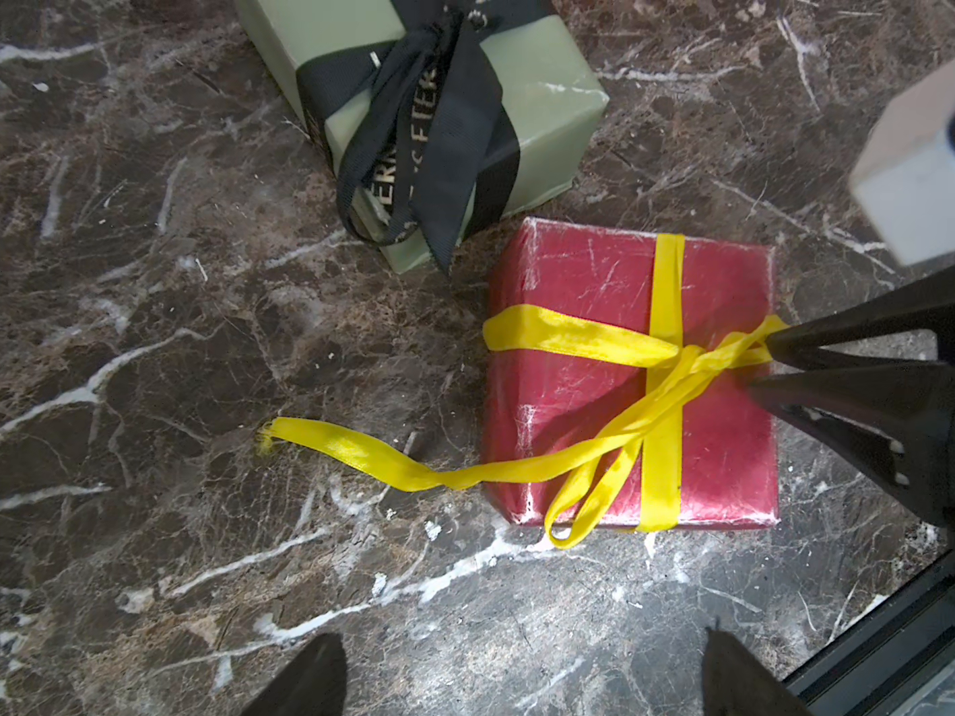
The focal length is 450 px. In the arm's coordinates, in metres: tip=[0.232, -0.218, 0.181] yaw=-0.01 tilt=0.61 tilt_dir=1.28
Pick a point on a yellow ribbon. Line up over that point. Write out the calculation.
Yellow ribbon: pixel (682, 365)
Going straight down, the gripper lands at: (466, 531)
Error right in the image: about 0.088 m
Error up in the image: about 0.078 m
Image right, in the arm's axes = (cos(yaw), sin(yaw)) = (cos(-0.01), sin(-0.01)) = (1.000, -0.010)
Image up, in the arm's axes = (-sin(yaw), cos(yaw)) = (0.010, 1.000)
Move = error right * image right + error up * image up = 0.088 * (1.000, -0.010) + 0.078 * (0.010, 1.000) = (0.089, 0.077) m
New position = tip + move = (0.232, -0.218) + (0.089, 0.077) = (0.321, -0.141) m
Length of the move = sqrt(0.089^2 + 0.077^2) = 0.118 m
Already lined up (within 0.02 m)? 0.118 >= 0.02, so no
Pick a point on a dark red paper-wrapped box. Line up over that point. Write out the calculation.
Dark red paper-wrapped box: pixel (578, 270)
Going straight down, the gripper lands at: (466, 531)
Error right in the image: about 0.044 m
Error up in the image: about 0.119 m
Image right, in the arm's axes = (cos(yaw), sin(yaw)) = (cos(-0.01), sin(-0.01)) = (1.000, -0.010)
Image up, in the arm's axes = (-sin(yaw), cos(yaw)) = (0.010, 1.000)
Move = error right * image right + error up * image up = 0.044 * (1.000, -0.010) + 0.119 * (0.010, 1.000) = (0.045, 0.119) m
New position = tip + move = (0.232, -0.218) + (0.045, 0.119) = (0.277, -0.099) m
Length of the move = sqrt(0.045^2 + 0.119^2) = 0.127 m
Already lined up (within 0.02 m)? 0.127 >= 0.02, so no
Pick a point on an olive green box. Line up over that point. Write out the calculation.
Olive green box: pixel (556, 99)
Going straight down, the gripper lands at: (466, 531)
Error right in the image: about 0.035 m
Error up in the image: about 0.199 m
Image right, in the arm's axes = (cos(yaw), sin(yaw)) = (cos(-0.01), sin(-0.01)) = (1.000, -0.010)
Image up, in the arm's axes = (-sin(yaw), cos(yaw)) = (0.010, 1.000)
Move = error right * image right + error up * image up = 0.035 * (1.000, -0.010) + 0.199 * (0.010, 1.000) = (0.037, 0.199) m
New position = tip + move = (0.232, -0.218) + (0.037, 0.199) = (0.269, -0.019) m
Length of the move = sqrt(0.037^2 + 0.199^2) = 0.202 m
Already lined up (within 0.02 m)? 0.202 >= 0.02, so no
